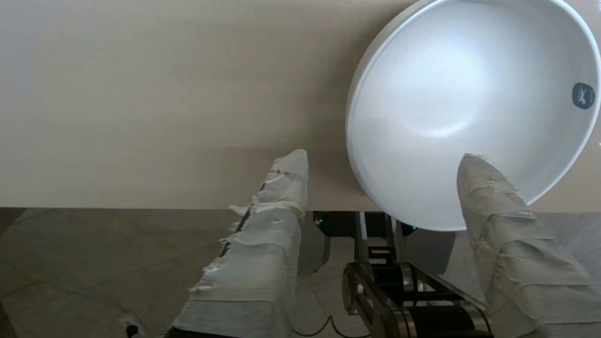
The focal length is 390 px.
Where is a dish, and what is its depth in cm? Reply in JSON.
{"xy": [476, 88], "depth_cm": 21.5}
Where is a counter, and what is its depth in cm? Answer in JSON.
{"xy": [147, 88], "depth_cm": 19.9}
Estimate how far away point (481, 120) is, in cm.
22.0
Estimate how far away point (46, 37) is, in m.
0.18
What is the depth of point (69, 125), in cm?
20.3
